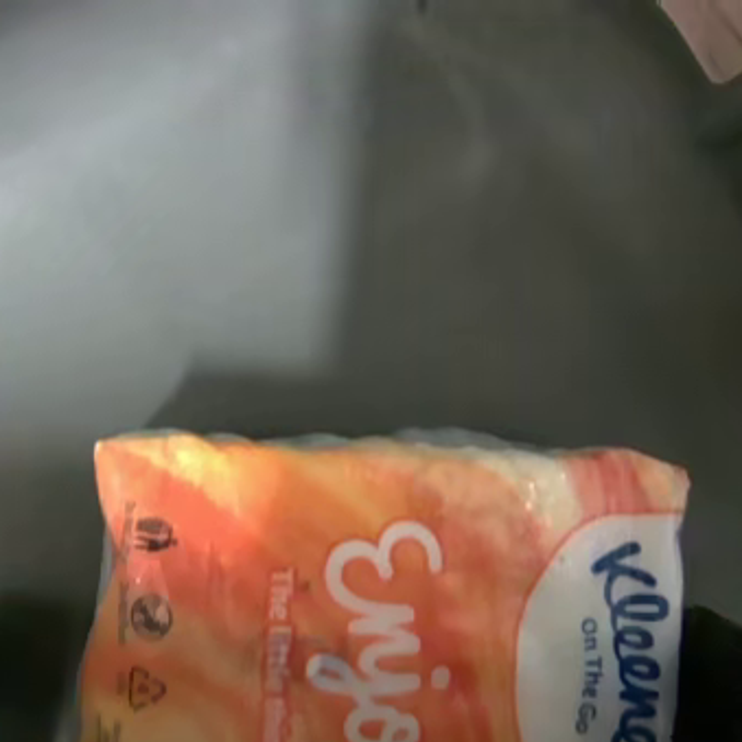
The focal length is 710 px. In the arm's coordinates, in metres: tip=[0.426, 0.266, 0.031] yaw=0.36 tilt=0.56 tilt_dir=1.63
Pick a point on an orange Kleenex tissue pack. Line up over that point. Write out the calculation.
Orange Kleenex tissue pack: at (375, 613)
Where the gripper would land: (307, 646)
Offset right in the picture: about 0.004 m
Offset up in the picture: about 0.008 m
Picture right, in the arm's axes = (cos(yaw), sin(yaw)) = (cos(0.36), sin(0.36)) = (0.936, 0.352)
Picture up, in the arm's axes = (-sin(yaw), cos(yaw)) = (-0.352, 0.936)
Move = offset right * picture right + offset up * picture up = 0.004 * (0.936, 0.352) + 0.008 * (-0.352, 0.936) = (0.001, 0.009) m
Goal = tip + move = (0.426, 0.266) + (0.001, 0.009) = (0.427, 0.275) m
Distance to move = sqrt(0.001^2 + 0.009^2) = 0.009 m
Lined up before the move (within 0.02 m)? 0.009 < 0.02, so yes
